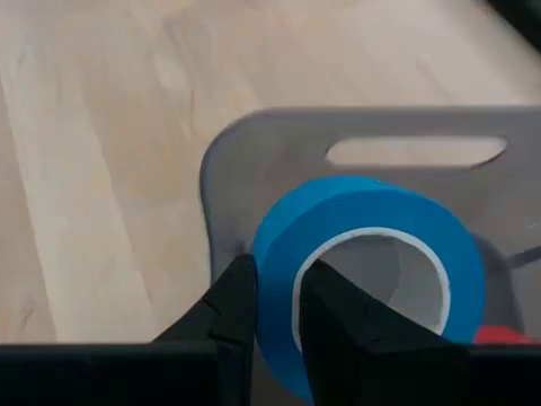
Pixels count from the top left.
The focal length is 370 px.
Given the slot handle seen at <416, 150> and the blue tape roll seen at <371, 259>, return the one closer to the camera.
The blue tape roll
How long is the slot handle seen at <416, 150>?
9.2cm
